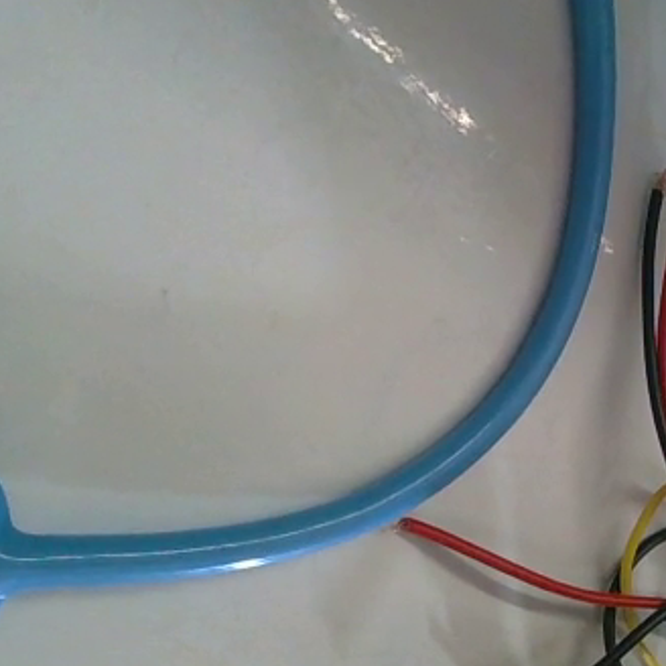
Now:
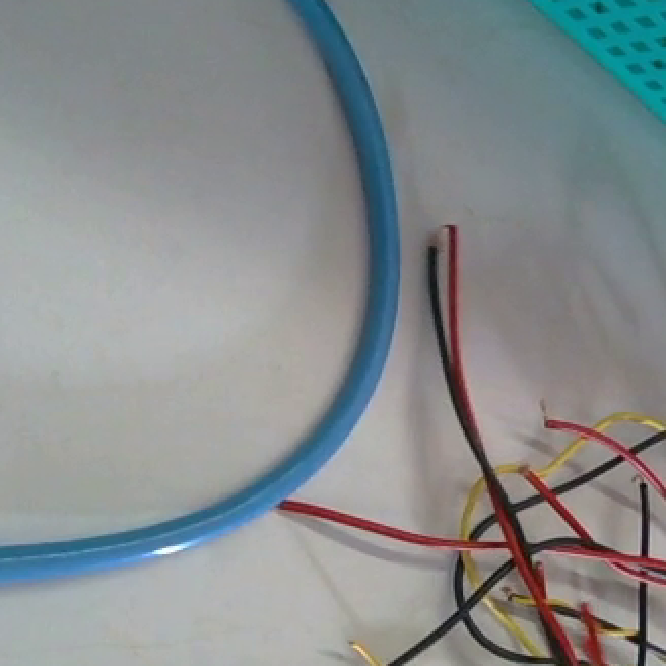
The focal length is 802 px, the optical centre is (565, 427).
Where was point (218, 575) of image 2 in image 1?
[337, 589]
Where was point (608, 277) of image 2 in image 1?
out of view
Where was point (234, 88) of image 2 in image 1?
out of view
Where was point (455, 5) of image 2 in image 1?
out of view
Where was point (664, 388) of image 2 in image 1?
out of view
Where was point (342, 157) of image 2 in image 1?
[557, 48]
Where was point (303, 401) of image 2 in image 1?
[468, 368]
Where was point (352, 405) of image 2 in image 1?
[527, 381]
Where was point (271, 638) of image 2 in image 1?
out of view
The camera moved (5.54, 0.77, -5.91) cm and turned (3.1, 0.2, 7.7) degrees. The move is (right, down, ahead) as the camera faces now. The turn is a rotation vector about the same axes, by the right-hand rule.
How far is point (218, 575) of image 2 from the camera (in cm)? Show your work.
Match in image 1: (337, 589)
Lens distortion: small
Corrected for the turn = (337, 589) rotated by (-3.1, -0.2, -7.7) degrees = (358, 665)
Disparity in x = 358 - 218 = 140 px
Pixels from centre = 358 - 565 = -207 px
Depth = (focal length * move right - pixels from centre * move ahead) / disparity = (802 * 5.54 - (-207) * (-5.91)) / 140 = (4443.08 - 1223.37) / 140 = 3219.71 / 140 = 23.0 cm
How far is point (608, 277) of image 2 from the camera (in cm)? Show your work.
Match in image 1: out of view, so can't triangulate
Depth: about 32.0 cm
